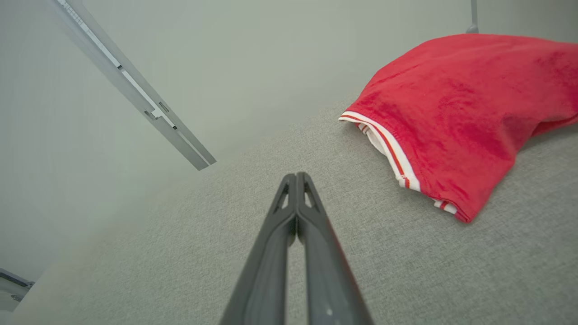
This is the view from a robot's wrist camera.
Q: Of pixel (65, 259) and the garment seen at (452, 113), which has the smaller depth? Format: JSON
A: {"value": "garment seen at (452, 113)"}
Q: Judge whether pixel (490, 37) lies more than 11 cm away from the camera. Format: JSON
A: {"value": true}
